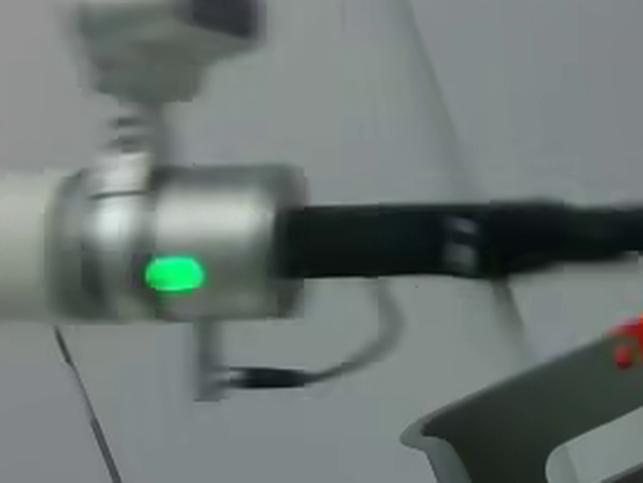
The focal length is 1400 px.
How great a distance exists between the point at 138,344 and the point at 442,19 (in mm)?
294

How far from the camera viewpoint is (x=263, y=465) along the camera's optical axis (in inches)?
37.31

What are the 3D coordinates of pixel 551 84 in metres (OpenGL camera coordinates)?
(0.139, 0.094, -0.854)

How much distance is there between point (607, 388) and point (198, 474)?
1.244ft

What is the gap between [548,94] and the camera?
2.817 feet

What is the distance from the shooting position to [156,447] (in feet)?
3.061

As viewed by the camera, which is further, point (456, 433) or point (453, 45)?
point (453, 45)

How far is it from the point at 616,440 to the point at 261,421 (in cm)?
23.8

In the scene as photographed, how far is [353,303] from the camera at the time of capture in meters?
0.964

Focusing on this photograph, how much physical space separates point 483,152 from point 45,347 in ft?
1.041

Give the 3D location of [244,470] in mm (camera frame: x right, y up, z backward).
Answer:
(-52, -155, -945)

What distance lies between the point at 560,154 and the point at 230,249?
0.365m

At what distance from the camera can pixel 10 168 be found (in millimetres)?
921

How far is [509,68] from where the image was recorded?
0.888m

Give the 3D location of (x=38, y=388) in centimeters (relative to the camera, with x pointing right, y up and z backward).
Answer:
(-18.4, -9.6, -91.8)

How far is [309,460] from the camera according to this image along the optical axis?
37.57 inches

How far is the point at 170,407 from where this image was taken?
93.6cm

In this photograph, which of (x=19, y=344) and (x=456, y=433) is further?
(x=19, y=344)

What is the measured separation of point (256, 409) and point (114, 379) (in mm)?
97

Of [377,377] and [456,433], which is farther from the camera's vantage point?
[377,377]

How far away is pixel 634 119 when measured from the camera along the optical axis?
79.6 centimetres
